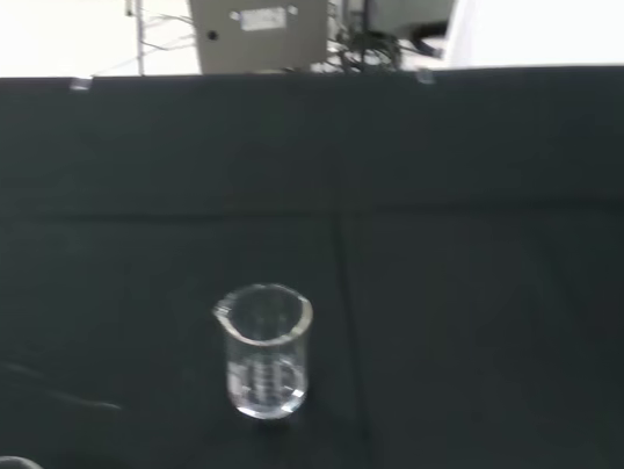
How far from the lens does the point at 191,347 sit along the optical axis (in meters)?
0.644

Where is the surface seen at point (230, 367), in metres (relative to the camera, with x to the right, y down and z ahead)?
(-0.067, 0.110, 0.582)

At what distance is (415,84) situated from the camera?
3.388 ft

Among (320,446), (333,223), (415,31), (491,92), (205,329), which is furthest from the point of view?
(415,31)

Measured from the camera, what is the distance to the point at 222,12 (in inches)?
81.64

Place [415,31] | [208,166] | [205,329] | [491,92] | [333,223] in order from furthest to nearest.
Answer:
[415,31], [491,92], [208,166], [333,223], [205,329]

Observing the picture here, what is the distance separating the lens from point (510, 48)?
138.0cm

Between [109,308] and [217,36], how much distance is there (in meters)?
1.581

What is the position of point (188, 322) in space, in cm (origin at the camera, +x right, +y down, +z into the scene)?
(-11.7, 8.3, 66.8)

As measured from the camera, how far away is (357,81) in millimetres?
1037

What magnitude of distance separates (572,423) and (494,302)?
14.2 cm

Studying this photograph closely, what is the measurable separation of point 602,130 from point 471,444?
536mm

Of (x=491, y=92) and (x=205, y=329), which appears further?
(x=491, y=92)

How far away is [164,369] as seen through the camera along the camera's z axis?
624mm

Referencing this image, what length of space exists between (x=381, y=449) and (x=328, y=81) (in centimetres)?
61.5

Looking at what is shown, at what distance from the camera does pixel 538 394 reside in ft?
2.001

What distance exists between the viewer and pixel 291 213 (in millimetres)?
798

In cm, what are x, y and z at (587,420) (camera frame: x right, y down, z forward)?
(22.7, 15.4, 59.0)

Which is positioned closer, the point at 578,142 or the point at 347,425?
the point at 347,425

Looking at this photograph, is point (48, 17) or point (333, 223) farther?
point (48, 17)

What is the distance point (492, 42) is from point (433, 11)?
3.041ft

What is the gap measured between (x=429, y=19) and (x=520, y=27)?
101.9 centimetres

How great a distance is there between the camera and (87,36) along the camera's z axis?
2475 millimetres
